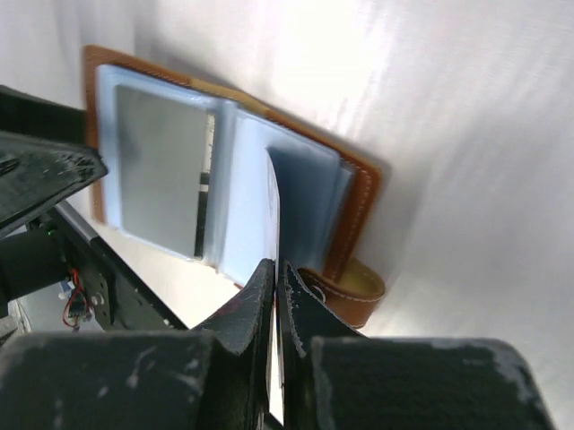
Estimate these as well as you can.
The side offset from the fingertips to the grey card at column 161, row 170 works out to 0.059 m left.
Along where the gripper points, the separation between its tips and the grey card at column 161, row 170 is 0.052 m.
